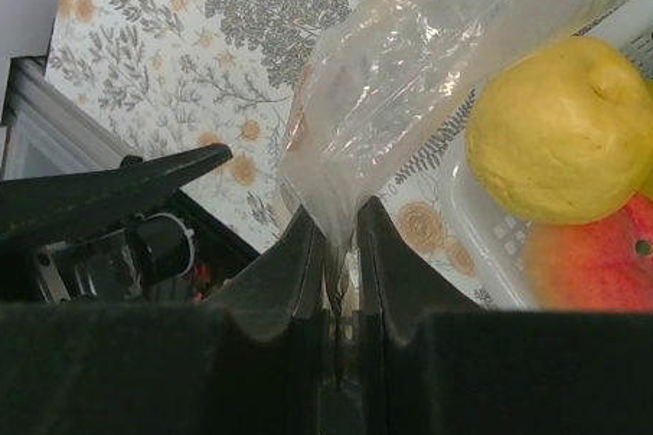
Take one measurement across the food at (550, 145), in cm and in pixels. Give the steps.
Actual span ≈ 7.0 cm
Endpoints: (481, 183), (648, 92)
Span in the image = √((648 - 481)² + (183 - 92)²) = 190 px
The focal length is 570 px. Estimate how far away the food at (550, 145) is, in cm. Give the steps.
Depth = focal length · actual span / span in the image = 570 · 7.0 / 190 = 21.0 cm
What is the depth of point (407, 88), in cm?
13.9
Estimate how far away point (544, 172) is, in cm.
20.6
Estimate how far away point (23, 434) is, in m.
0.03
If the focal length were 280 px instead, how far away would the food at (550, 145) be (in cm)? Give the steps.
Depth = focal length · actual span / span in the image = 280 · 7.0 / 190 = 10.3 cm
